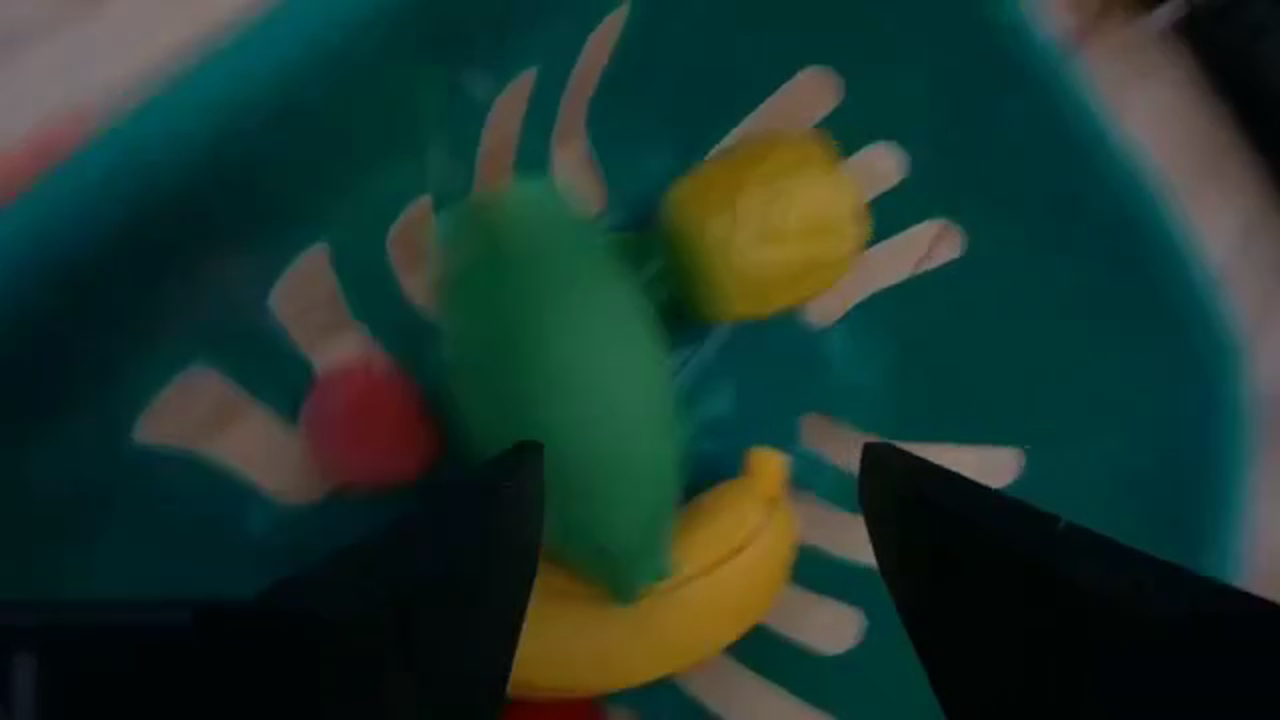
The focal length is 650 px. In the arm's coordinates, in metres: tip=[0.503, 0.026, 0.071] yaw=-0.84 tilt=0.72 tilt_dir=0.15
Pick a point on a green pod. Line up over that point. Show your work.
Green pod: at (557, 381)
Where the gripper would land: (654, 485)
Error right in the image ≈ -0.020 m
Error up in the image ≈ 0.020 m
Image right, in the arm's axes = (cos(yaw), sin(yaw)) = (cos(-0.84), sin(-0.84)) = (0.667, -0.745)
Image up, in the arm's axes = (-sin(yaw), cos(yaw)) = (0.745, 0.667)
Move = error right × image right + error up × image up = -0.020 × (0.667, -0.745) + 0.020 × (0.745, 0.667) = (0.002, 0.028) m
New position = tip + move = (0.503, 0.026) + (0.002, 0.028) = (0.505, 0.054) m
Distance to move = √(0.002² + 0.028²) = 0.028 m
Lined up to begin with (within 0.02 m)? 0.028 ≥ 0.02, so no
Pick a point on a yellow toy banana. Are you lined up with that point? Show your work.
Yellow toy banana: at (691, 579)
Where the gripper would land: (654, 485)
Error right in the image ≈ 0.011 m
Error up in the image ≈ -0.018 m
Image right, in the arm's axes = (cos(yaw), sin(yaw)) = (cos(-0.84), sin(-0.84)) = (0.667, -0.745)
Image up, in the arm's axes = (-sin(yaw), cos(yaw)) = (0.745, 0.667)
Move = error right × image right + error up × image up = 0.011 × (0.667, -0.745) + (-0.018) × (0.745, 0.667) = (-0.006, -0.020) m
New position = tip + move = (0.503, 0.026) + (-0.006, -0.020) = (0.497, 0.006) m
Distance to move = √((-0.006)² + (-0.020)²) = 0.021 m
Lined up (within 0.02 m)? 0.021 ≥ 0.02, so no
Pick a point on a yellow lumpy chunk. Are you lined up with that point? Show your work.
Yellow lumpy chunk: at (765, 223)
Where the gripper would land: (654, 485)
Error right in the image ≈ 0.029 m
Error up in the image ≈ 0.061 m
Image right, in the arm's axes = (cos(yaw), sin(yaw)) = (cos(-0.84), sin(-0.84)) = (0.667, -0.745)
Image up, in the arm's axes = (-sin(yaw), cos(yaw)) = (0.745, 0.667)
Move = error right × image right + error up × image up = 0.029 × (0.667, -0.745) + 0.061 × (0.745, 0.667) = (0.065, 0.019) m
New position = tip + move = (0.503, 0.026) + (0.065, 0.019) = (0.568, 0.045) m
Distance to move = √(0.065² + 0.019²) = 0.068 m
Lined up (within 0.02 m)? 0.068 ≥ 0.02, so no
